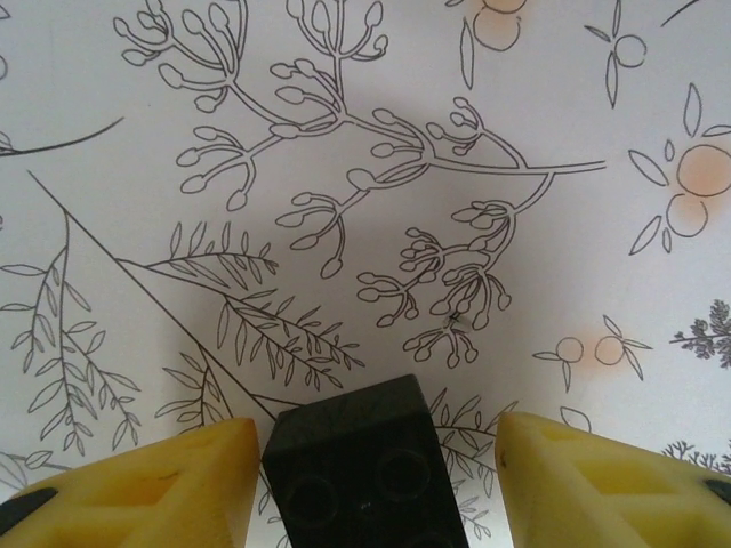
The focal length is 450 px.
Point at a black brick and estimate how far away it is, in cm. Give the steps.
Position in the image: (355, 481)
Endpoints: (277, 508), (444, 459)
Span in the image = sqrt((444 - 277)**2 + (508 - 459)**2) = 174 px
True span ~ 3.1 cm
Depth = focal length * true span / span in the image = 450 * 3.1 / 174 = 8.0 cm
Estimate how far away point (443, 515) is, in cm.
8.0
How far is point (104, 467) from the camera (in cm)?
7.1
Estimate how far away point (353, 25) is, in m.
0.09
